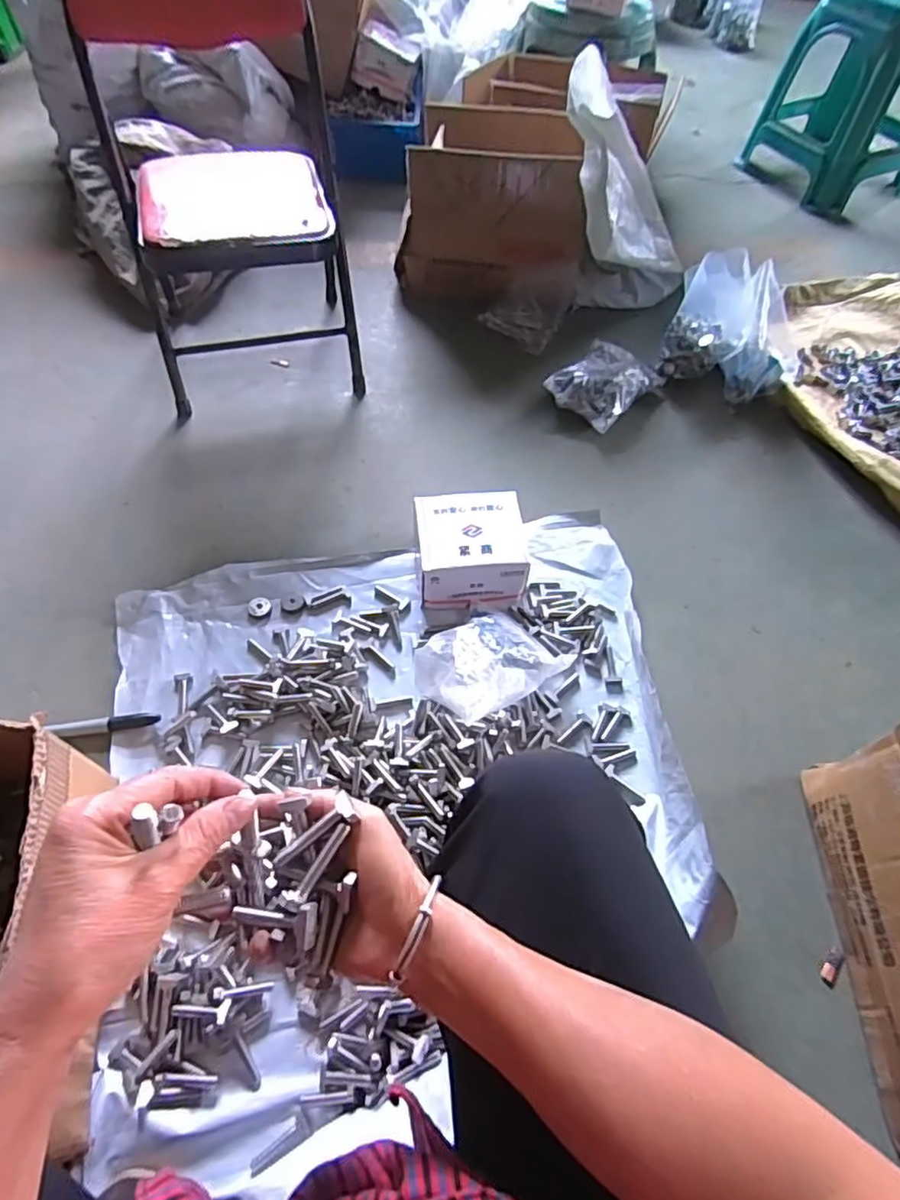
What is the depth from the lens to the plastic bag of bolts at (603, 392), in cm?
108.8
